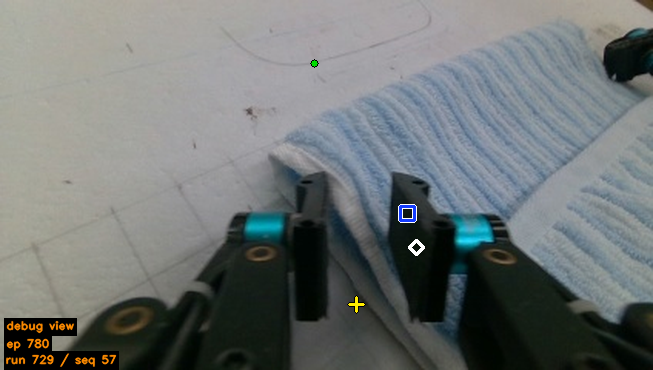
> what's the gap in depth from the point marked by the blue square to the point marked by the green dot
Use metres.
About 0.080 metres
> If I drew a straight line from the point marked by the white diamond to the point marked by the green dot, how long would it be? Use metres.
About 0.117 metres
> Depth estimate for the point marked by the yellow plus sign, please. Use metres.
About 0.105 metres
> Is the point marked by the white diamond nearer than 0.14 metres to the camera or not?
Yes
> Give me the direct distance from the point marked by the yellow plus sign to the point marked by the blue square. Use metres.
About 0.038 metres
